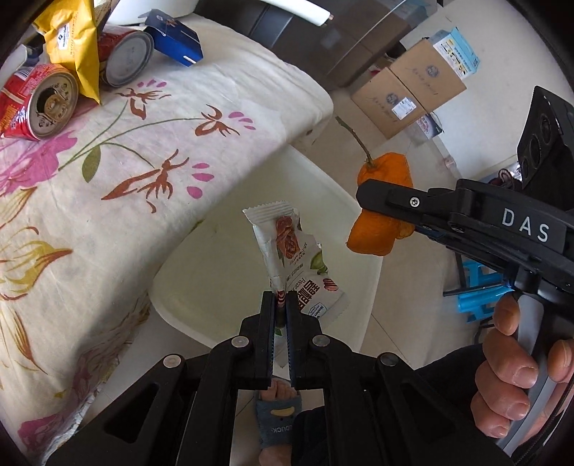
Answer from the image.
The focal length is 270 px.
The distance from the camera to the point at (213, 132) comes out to 5.6 in.
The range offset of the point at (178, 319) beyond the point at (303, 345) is 2.8 in.
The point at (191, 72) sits 6.0 in from the camera.
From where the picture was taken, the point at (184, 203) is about 4.6 in away.
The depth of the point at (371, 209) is 4.6 in.
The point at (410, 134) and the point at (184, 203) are 78.4 in apart.
